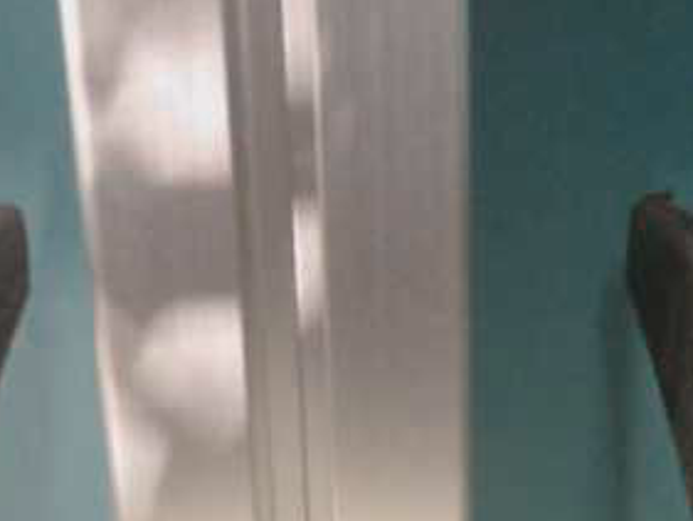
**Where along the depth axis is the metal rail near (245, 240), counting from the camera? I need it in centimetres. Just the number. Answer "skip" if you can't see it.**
12.3

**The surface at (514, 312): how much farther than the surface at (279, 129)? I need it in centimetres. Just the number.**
6.8

